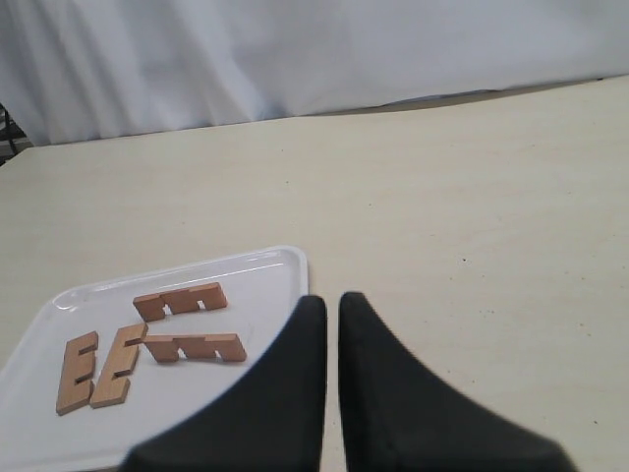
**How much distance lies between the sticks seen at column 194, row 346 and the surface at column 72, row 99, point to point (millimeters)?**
593 mm

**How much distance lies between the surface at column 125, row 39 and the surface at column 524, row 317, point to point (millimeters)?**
644 mm

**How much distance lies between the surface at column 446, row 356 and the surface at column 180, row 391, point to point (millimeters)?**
185 mm

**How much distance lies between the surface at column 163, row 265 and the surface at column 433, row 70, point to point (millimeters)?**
417 mm

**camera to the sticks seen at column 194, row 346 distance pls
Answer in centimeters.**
35.7 cm

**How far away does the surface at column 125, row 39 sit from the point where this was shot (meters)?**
0.707 m

